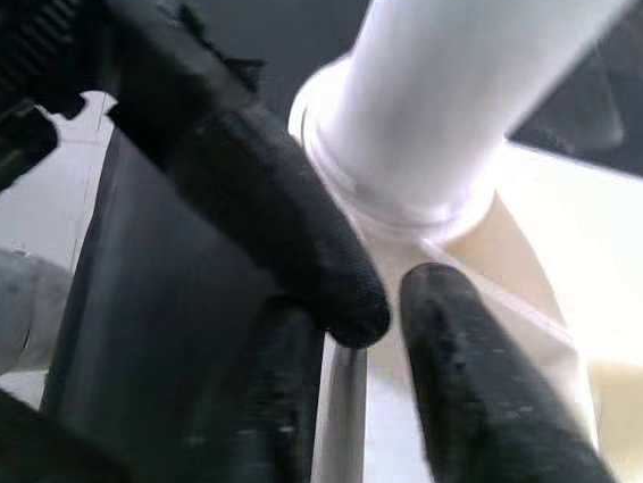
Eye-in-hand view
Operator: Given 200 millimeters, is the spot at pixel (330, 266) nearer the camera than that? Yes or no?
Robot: yes
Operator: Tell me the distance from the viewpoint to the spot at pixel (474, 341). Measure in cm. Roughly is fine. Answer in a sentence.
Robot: The depth of the spot at pixel (474, 341) is 7 centimeters.
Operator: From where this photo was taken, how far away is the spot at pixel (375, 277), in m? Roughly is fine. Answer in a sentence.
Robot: The camera is separated from the spot at pixel (375, 277) by 0.09 meters.
